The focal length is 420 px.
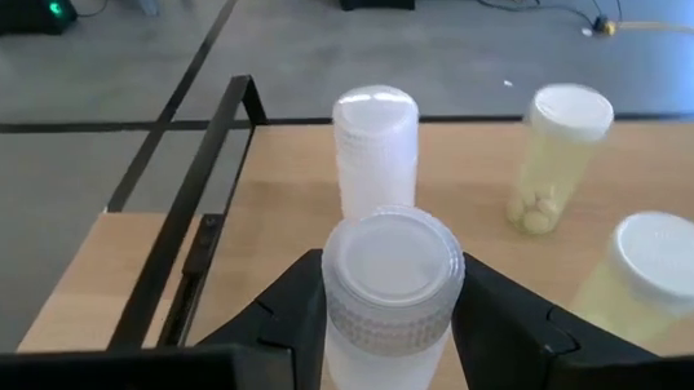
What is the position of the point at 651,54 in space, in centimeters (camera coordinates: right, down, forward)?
(154.4, -71.0, 209.3)

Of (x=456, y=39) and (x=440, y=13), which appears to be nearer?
(x=456, y=39)

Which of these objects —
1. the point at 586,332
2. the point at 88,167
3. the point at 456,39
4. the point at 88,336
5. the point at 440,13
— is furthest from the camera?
the point at 440,13

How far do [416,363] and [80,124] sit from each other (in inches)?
91.31

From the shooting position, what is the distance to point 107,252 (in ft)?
1.23

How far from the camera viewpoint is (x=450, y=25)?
8.013 feet

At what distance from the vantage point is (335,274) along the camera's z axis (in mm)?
94

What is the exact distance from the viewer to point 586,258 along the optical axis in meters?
0.17

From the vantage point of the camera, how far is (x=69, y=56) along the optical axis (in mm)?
2464

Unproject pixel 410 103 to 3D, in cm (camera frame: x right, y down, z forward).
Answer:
(2.4, -3.4, 15.9)

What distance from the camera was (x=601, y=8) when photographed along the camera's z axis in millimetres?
2454

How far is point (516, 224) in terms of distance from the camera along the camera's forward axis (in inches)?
7.41

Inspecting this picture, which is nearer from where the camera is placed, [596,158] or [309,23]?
[596,158]

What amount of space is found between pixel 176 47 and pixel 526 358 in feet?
8.99

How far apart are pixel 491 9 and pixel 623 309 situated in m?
2.80

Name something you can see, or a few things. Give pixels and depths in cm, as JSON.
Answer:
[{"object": "shelf", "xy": [478, 190], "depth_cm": 20.5}, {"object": "white medicine bottle", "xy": [390, 307], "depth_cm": 8.9}]

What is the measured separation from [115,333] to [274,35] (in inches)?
101.05

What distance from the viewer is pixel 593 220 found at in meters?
0.19
